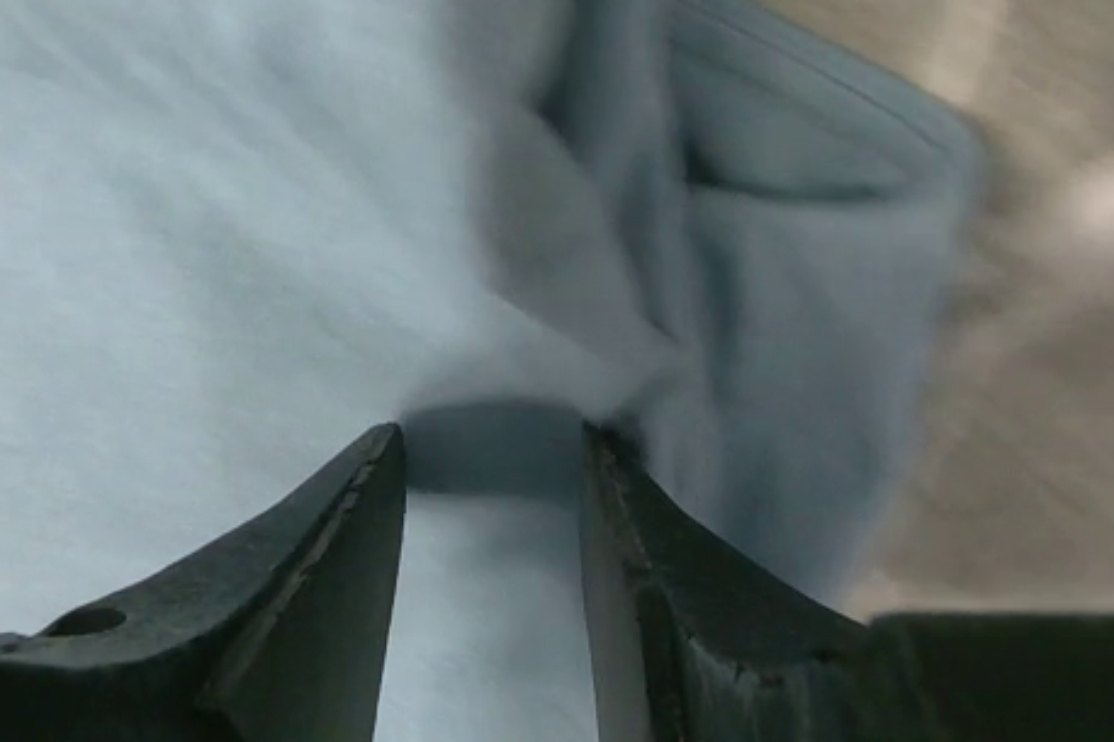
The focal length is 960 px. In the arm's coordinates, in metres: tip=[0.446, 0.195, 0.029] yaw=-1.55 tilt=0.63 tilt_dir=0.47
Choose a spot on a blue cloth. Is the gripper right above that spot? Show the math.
Blue cloth: pixel (91, 120)
Where the gripper would land: (495, 445)
Offset right in the image: about -0.070 m
Offset up in the image: about 0.049 m
Image right, in the arm's axes = (cos(yaw), sin(yaw)) = (cos(-1.55), sin(-1.55)) = (0.021, -1.000)
Image up, in the arm's axes = (-sin(yaw), cos(yaw)) = (1.000, 0.021)
Move = offset right * image right + offset up * image up = -0.070 * (0.021, -1.000) + 0.049 * (1.000, 0.021) = (0.048, 0.071) m
Goal = tip + move = (0.446, 0.195) + (0.048, 0.071) = (0.494, 0.266) m
Length of the move = sqrt(0.048^2 + 0.071^2) = 0.086 m
Lined up (within 0.02 m)? 0.086 >= 0.02, so no
